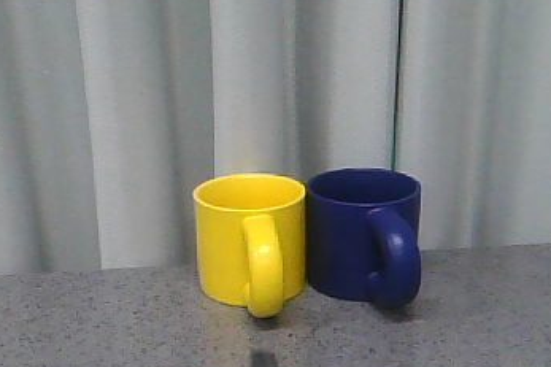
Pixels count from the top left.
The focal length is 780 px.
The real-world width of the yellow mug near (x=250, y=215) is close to 0.083 metres.
